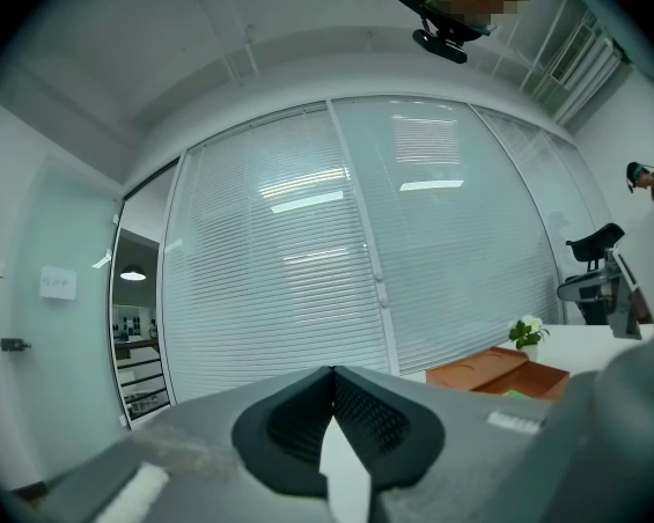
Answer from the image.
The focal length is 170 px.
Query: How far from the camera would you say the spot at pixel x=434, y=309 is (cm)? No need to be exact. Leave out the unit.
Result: 58
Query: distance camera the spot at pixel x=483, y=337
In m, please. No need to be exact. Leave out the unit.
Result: 0.53
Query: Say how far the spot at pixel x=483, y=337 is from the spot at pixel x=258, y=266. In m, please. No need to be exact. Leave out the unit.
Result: 0.97
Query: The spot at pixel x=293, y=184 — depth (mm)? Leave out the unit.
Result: 775
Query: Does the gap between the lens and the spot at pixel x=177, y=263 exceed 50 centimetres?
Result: yep
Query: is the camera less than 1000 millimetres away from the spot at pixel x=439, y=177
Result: yep
